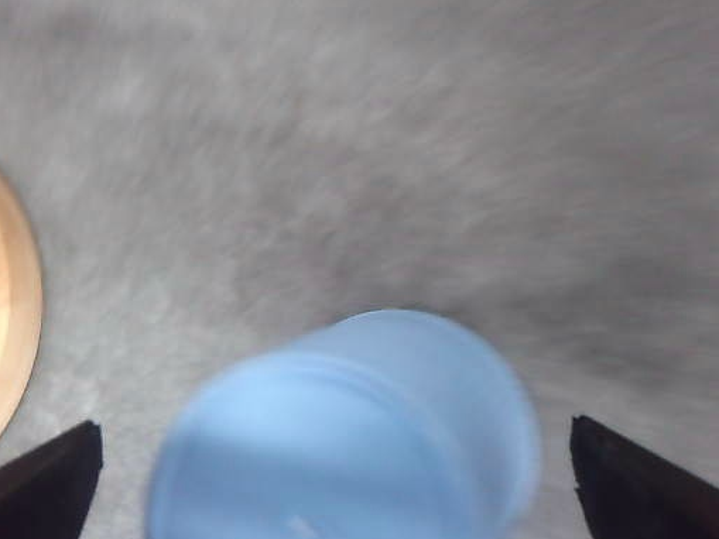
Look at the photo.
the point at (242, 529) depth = 0.104 m
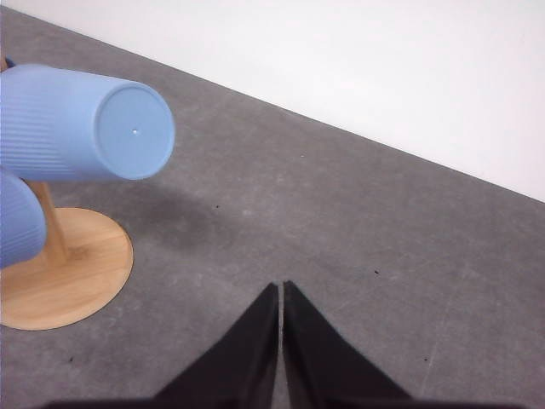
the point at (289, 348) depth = 0.102 m
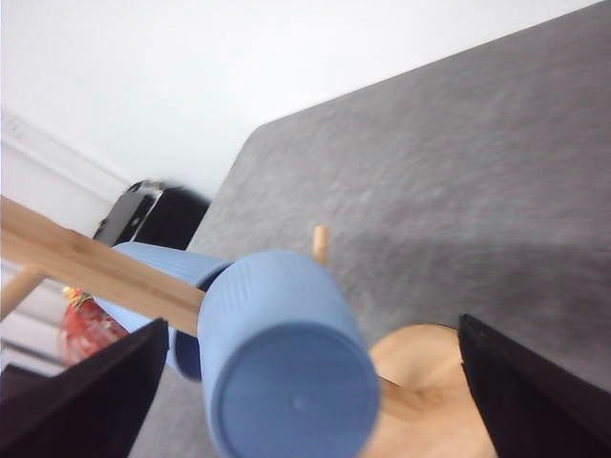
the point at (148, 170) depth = 1.624 m
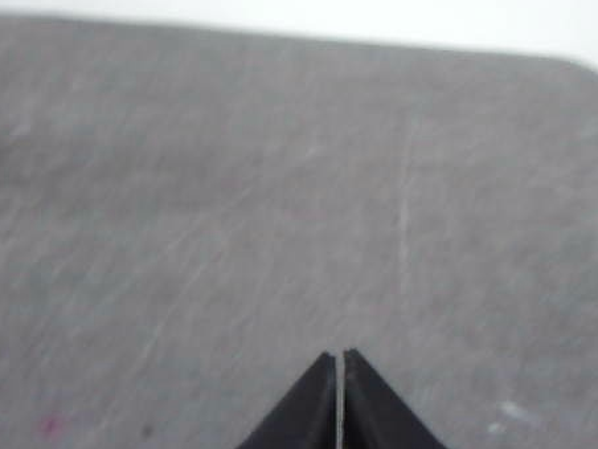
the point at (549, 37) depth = 0.699 m
